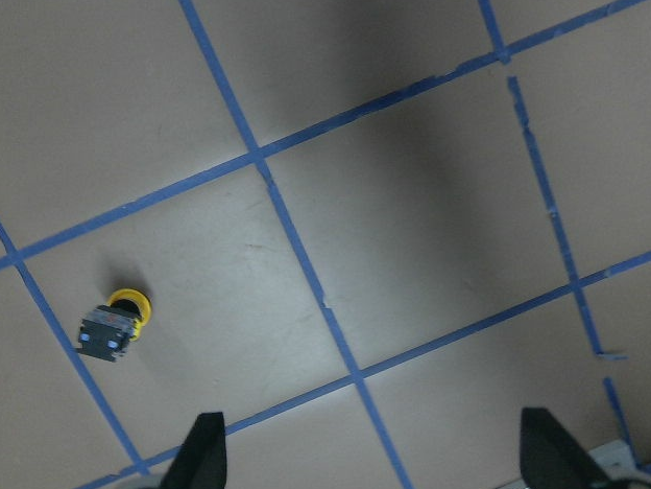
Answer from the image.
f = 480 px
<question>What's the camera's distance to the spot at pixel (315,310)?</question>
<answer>That's 0.473 m.</answer>
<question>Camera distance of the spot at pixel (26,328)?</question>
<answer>That's 0.460 m.</answer>
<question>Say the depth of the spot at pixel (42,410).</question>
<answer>About 0.478 m.</answer>
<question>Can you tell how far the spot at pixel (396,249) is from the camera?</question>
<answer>About 0.465 m from the camera.</answer>
